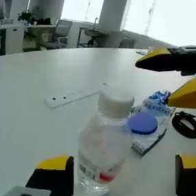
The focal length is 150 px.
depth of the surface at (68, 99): 43.4 cm
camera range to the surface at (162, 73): 92.3 cm
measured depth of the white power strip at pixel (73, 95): 46.0 cm
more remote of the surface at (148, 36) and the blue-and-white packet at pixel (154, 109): The surface at (148, 36)
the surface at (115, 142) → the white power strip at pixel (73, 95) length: 34.3 cm
